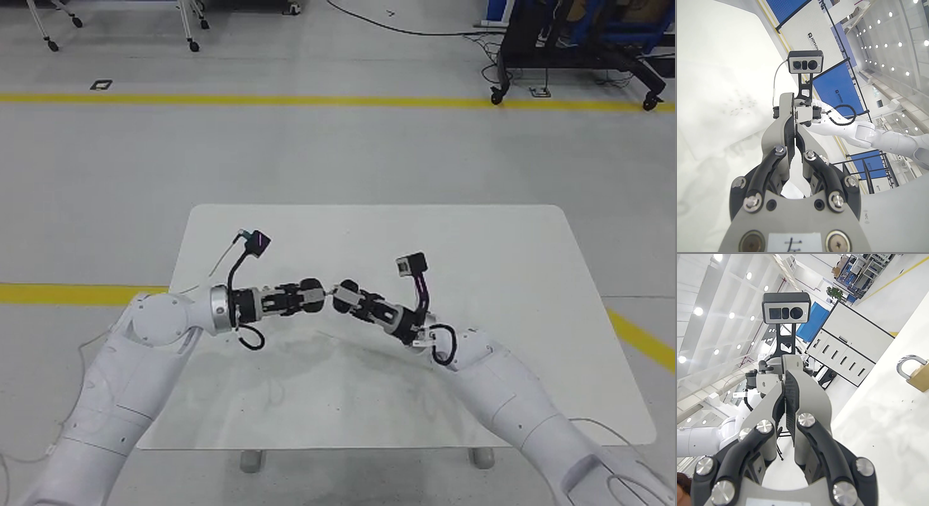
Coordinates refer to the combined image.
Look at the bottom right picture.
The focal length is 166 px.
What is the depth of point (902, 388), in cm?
32.1
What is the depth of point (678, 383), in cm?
517.9
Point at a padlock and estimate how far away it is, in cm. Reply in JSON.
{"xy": [923, 373], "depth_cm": 25.2}
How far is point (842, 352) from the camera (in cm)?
198.5
